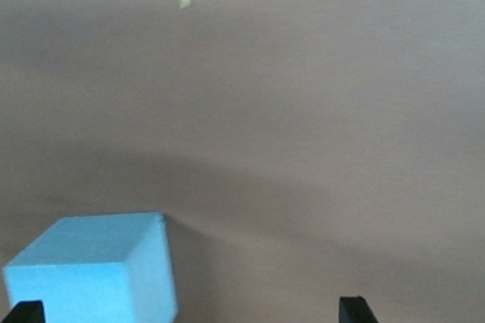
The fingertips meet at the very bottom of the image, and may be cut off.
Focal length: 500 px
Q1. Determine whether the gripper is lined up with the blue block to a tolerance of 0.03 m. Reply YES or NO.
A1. NO.

